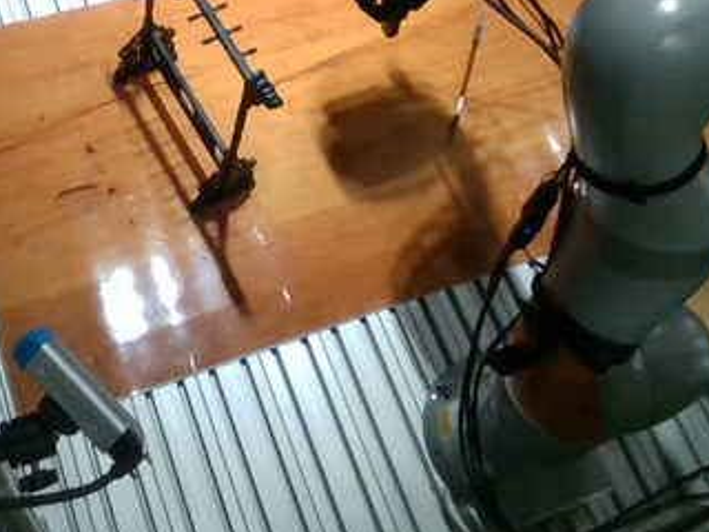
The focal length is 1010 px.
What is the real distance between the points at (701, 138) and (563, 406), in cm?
30.1
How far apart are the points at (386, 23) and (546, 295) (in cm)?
48.2
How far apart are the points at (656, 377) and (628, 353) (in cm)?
6.6
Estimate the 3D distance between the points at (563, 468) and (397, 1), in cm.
58.9
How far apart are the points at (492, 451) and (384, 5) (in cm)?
56.5
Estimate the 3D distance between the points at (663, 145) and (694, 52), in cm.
8.2
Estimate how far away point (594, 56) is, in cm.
76.9
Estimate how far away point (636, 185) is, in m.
0.823
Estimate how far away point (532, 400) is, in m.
0.965
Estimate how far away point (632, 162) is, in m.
0.804
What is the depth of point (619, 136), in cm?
78.8
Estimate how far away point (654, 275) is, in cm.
87.6
